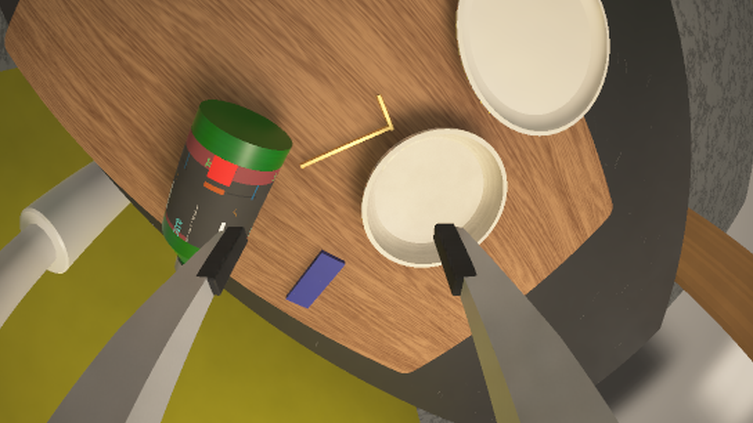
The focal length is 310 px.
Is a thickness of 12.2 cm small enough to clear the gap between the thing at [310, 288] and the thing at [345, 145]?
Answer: No
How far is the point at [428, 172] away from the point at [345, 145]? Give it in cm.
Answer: Approx. 7.2 cm
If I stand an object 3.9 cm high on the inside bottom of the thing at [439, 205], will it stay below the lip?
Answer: No
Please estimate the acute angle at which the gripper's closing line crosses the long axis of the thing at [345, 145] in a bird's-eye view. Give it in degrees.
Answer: Approx. 21°
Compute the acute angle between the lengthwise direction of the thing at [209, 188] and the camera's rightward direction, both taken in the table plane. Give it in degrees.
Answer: Approx. 58°
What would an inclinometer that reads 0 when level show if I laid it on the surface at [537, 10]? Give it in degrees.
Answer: Approx. 0°
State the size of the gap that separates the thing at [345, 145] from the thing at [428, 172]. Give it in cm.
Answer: Approx. 1.1 cm
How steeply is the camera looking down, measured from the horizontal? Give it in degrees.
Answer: Approx. 59°
